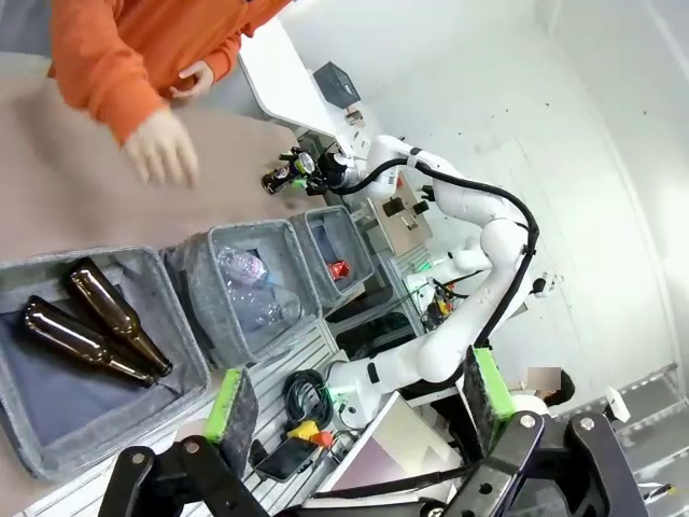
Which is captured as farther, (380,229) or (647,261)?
(647,261)

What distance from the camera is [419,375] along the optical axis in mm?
968

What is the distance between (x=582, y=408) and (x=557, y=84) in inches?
124.64

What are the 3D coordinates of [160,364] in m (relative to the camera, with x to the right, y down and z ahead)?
(-0.247, 0.134, 0.472)

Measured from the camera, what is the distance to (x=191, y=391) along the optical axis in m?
0.476

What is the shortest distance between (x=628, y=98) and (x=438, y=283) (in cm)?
219.2

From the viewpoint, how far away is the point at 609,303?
121.50 inches

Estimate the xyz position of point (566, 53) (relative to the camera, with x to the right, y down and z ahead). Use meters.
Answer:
(2.044, -1.949, 2.813)

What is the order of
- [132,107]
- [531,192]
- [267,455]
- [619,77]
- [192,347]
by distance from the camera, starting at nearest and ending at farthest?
[132,107]
[192,347]
[267,455]
[619,77]
[531,192]

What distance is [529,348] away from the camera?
3.462 meters

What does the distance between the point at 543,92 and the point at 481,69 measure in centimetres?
60.6

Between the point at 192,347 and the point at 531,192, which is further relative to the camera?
the point at 531,192

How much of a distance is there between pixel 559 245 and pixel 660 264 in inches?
41.63

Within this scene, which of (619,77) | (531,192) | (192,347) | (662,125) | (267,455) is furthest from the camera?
(531,192)

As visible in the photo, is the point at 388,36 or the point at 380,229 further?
the point at 388,36

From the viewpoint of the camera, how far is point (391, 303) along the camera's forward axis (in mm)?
2147

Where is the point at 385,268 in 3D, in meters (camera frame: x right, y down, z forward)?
(0.222, 0.022, 2.115)

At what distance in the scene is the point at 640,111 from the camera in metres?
2.185

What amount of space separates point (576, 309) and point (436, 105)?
2336 millimetres

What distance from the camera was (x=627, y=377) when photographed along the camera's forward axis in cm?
310.6

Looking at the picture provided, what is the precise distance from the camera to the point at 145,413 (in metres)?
0.449

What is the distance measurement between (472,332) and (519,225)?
0.283m

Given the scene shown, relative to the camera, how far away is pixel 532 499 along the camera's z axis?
8.237ft
